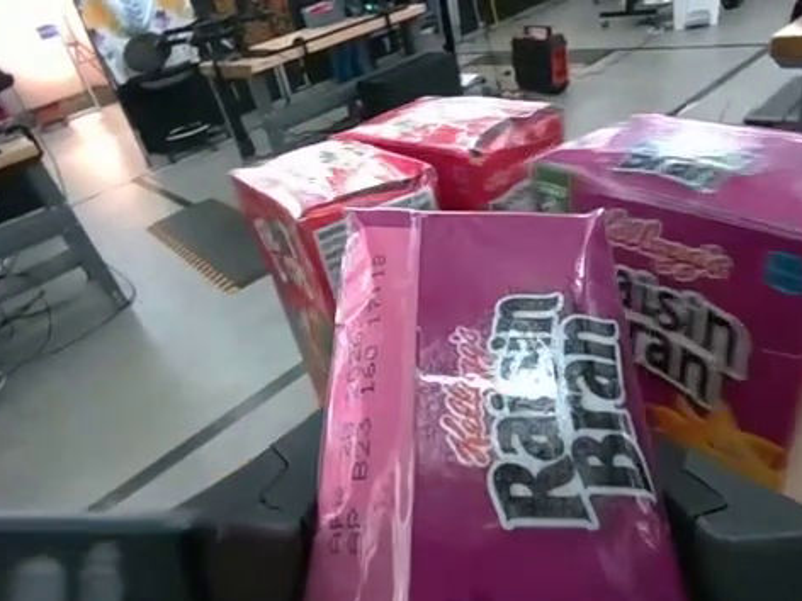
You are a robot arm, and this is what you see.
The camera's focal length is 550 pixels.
### Distance from the end of the fingers to the pink-magenta cardboard Raisin Bran box at (x=491, y=442), please.
A: 16 mm B: 47 mm C: 28 mm
B: 47 mm

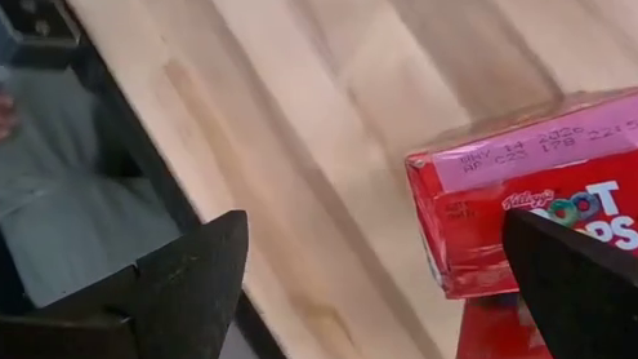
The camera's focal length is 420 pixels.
### Distance from the end of the fingers to the red cereal box at (x=572, y=185), please.
A: 38 mm B: 24 mm C: 60 mm
C: 60 mm

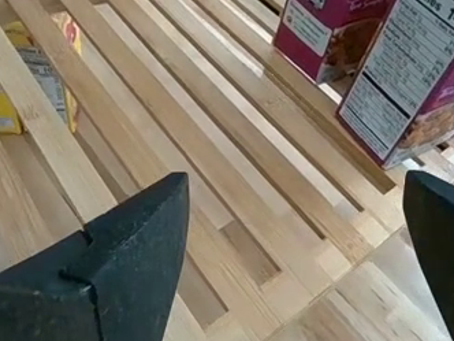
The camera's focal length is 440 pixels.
### Distance from the end of the fingers to the slats at (x=6, y=71), please.
A: 266 mm B: 182 mm C: 389 mm D: 125 mm
B: 182 mm

